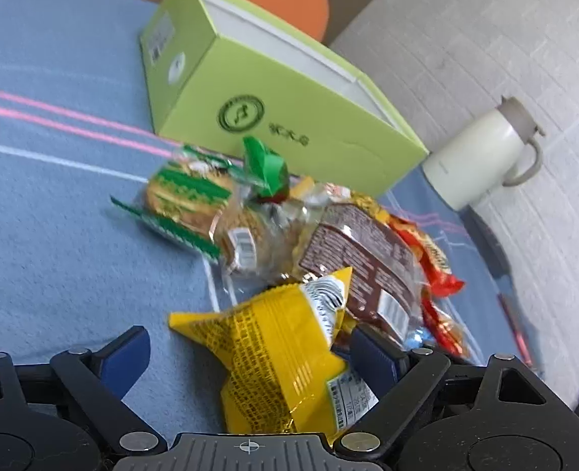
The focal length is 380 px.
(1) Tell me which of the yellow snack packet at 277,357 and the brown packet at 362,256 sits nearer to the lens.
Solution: yellow snack packet
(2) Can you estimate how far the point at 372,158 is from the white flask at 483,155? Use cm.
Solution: 42.0
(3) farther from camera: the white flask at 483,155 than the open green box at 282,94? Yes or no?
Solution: yes
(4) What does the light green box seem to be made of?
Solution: Cardboard, by the look of it
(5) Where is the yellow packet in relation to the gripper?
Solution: The yellow packet is between the two fingers of the gripper.
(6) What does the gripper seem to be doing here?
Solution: Picking up a yellow packet
